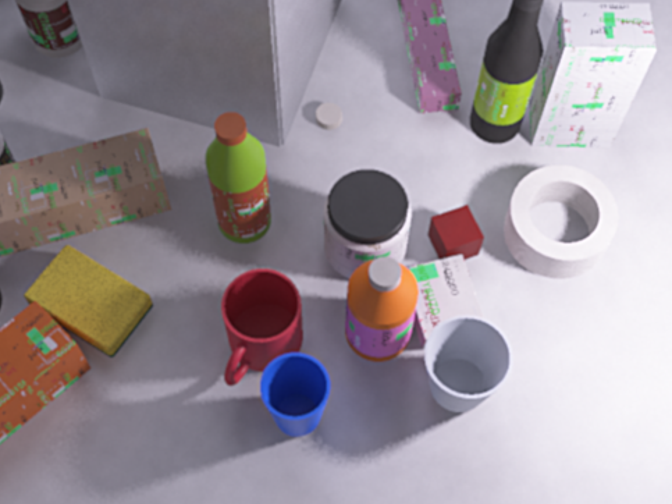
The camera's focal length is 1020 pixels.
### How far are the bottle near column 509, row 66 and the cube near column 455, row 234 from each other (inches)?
about 7.1 inches

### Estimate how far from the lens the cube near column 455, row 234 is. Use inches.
about 42.5 inches

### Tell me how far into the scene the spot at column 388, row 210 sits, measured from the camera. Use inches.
about 40.5 inches

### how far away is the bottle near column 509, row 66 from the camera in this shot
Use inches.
about 41.4 inches

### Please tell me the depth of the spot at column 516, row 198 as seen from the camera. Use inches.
about 43.1 inches

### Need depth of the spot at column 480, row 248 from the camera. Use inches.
about 43.4 inches

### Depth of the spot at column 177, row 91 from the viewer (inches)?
about 44.8 inches

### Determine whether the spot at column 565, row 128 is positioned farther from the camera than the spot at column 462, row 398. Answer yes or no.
yes

